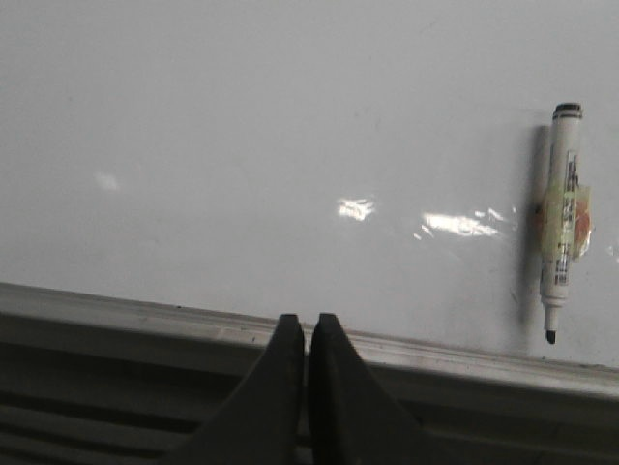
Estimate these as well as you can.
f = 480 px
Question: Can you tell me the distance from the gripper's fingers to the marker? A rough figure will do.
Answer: 21 centimeters

